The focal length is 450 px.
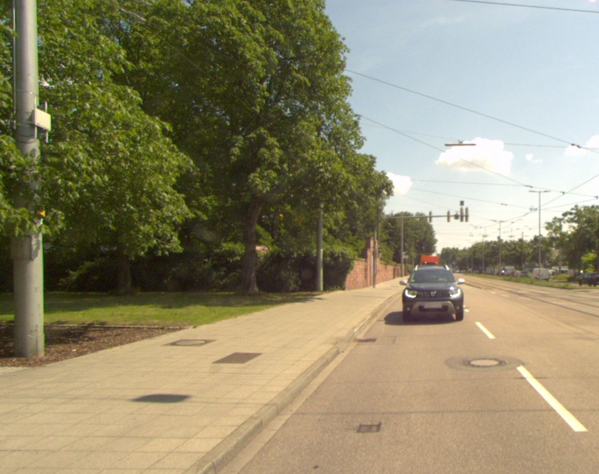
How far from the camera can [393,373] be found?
23.0ft

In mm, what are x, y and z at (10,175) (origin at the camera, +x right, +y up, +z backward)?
(-4166, 878, -8703)

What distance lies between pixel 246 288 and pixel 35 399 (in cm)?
1554

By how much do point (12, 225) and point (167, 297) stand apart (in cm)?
1591

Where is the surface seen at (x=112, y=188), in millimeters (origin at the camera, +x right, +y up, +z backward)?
(-3325, 873, -10271)

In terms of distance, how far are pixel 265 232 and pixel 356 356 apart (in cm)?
2026

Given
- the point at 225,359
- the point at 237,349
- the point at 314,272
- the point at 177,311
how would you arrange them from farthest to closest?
the point at 314,272
the point at 177,311
the point at 237,349
the point at 225,359

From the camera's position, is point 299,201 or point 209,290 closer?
point 299,201

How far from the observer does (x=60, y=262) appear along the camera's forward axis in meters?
11.5

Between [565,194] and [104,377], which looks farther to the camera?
[565,194]

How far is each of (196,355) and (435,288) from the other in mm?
6708

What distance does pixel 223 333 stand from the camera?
38.5 feet

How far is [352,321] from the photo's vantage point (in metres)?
13.6

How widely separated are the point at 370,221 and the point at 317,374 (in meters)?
73.6

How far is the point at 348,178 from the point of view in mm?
18072

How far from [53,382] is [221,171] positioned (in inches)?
553

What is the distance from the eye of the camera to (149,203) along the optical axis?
1013 cm

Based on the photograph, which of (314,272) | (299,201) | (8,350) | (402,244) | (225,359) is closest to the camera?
(225,359)

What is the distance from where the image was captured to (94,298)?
22992 millimetres

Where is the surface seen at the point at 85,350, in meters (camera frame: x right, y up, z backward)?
(-3.90, -2.27, -10.24)

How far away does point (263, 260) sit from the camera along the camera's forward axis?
27370mm

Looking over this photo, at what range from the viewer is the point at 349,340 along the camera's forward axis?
10.1m
